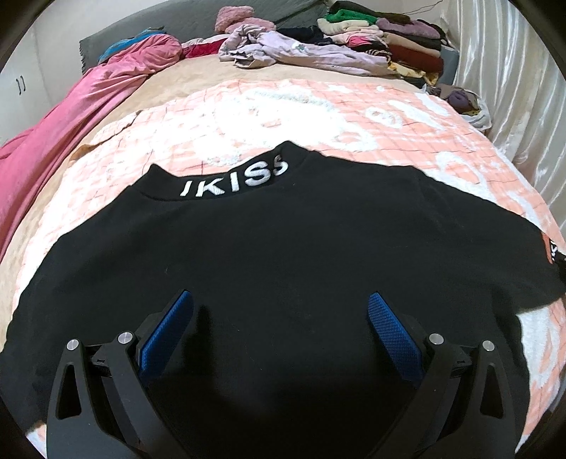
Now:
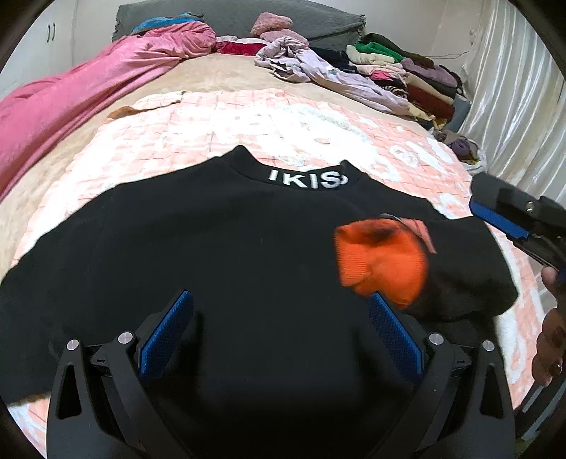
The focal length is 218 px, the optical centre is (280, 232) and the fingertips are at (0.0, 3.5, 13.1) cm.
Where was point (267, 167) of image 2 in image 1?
[184, 180]
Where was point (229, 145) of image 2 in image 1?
[161, 161]
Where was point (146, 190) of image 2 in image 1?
[79, 237]
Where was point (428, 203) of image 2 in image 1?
[416, 171]
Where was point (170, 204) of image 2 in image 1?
[90, 249]
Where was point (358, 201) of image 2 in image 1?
[301, 192]
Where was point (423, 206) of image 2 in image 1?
[406, 177]
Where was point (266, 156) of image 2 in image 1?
[196, 163]
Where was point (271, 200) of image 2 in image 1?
[176, 222]
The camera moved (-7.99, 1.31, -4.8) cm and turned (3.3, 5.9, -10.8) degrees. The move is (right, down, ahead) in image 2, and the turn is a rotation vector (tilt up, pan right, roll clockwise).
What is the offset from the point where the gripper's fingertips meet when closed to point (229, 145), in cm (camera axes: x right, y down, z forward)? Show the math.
Same point in image 1: (161, 161)
Lens distortion: too large to triangulate
Depth by eye ≈ 26.1 cm
Right of the camera ≈ -6.7 cm
Down from the camera ≈ -11.3 cm
From the fingertips = (right, down, depth) − fingertips = (-6.7, -11.3, 26.1) − (0.0, 3.5, 13.1) = (-6.7, -14.8, 13.0) cm
Between the fingers? no
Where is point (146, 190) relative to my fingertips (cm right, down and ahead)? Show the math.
Same point in image 1: (79, 237)
Lens distortion: too large to triangulate
Depth by eye ≈ 16.0 cm
Right of the camera ≈ -11.6 cm
Down from the camera ≈ -3.6 cm
From the fingertips = (right, down, depth) − fingertips = (-11.6, -3.6, 16.0) − (0.0, 3.5, 13.1) = (-11.6, -7.1, 2.9) cm
Between the fingers? no
